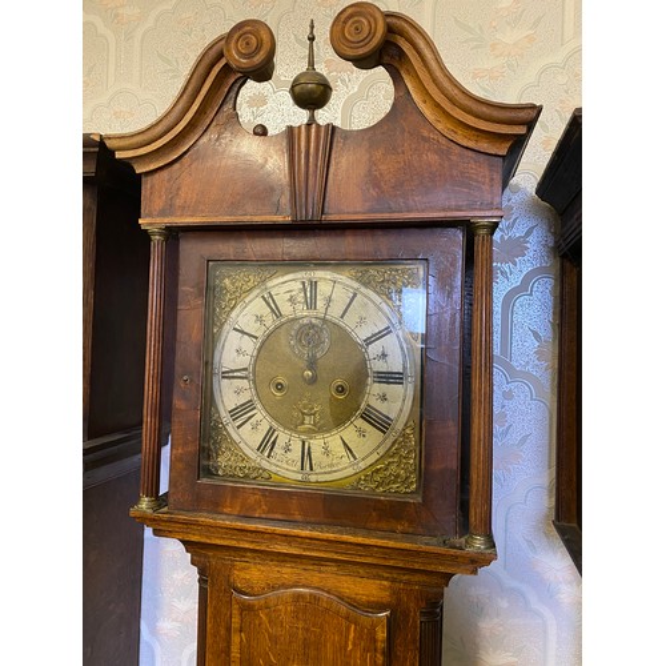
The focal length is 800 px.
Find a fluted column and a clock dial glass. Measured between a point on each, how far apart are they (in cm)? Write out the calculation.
Fluted column: pixel (482, 389), depth: about 107.9 cm
Clock dial glass: pixel (315, 374), depth: about 113.5 cm
Difference across the image: about 22.7 cm
Depth difference = 113.5 - 107.9 = 5.6 cm
Distance = sqrt(difference across the image^2 + depth difference^2) = sqrt(22.7^2 + 5.6^2) = 23.4 cm
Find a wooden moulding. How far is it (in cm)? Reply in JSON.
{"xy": [320, 546], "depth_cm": 111.5}
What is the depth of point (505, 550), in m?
1.44
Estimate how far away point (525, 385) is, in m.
1.44
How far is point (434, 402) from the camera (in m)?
1.10
